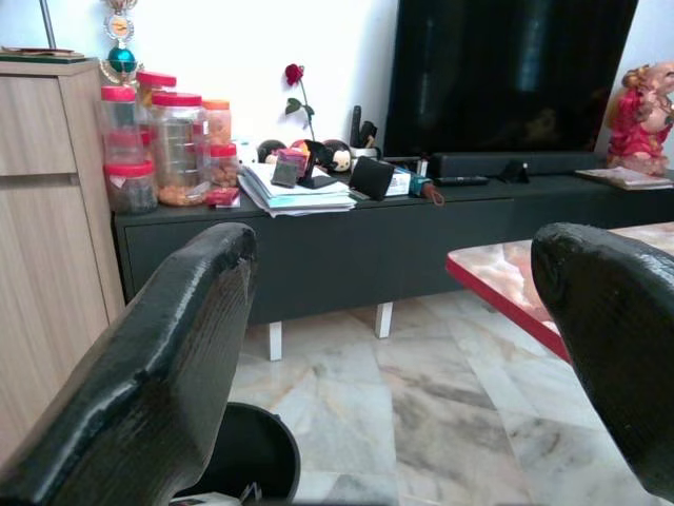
the spot at (663,330) range from camera = 0.06m.
the spot at (371,121) depth (from camera) = 1.54m.
the spot at (375,461) vs the spot at (16,240) nearer = The spot at (16,240).
the spot at (288,162) camera range = 1.11m.
straight-line distance the spot at (633,305) to the spot at (375,461) = 1.14m.
the spot at (633,305) range from camera = 0.07m.
the spot at (16,240)–the spot at (633,254) distance = 0.94m.
